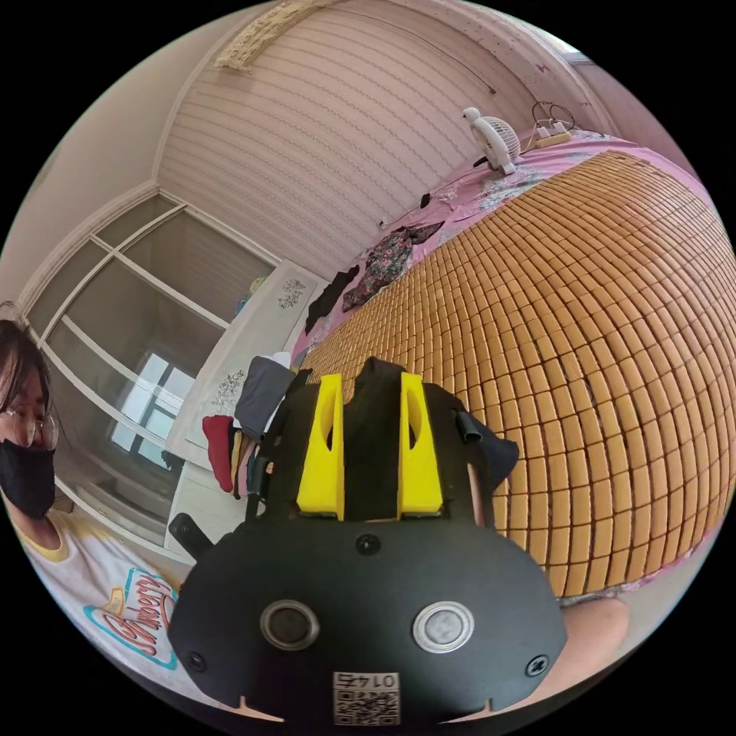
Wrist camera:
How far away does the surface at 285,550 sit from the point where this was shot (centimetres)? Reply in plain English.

4.1 cm, roughly.

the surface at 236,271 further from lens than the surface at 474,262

Yes.

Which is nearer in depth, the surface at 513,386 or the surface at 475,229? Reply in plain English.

Going with the surface at 513,386.

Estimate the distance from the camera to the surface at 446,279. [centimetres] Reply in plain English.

53.3 cm.

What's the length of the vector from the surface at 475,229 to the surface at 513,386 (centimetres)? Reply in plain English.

Best guess: 55.5 cm.

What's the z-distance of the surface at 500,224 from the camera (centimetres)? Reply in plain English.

45.2 cm, roughly.

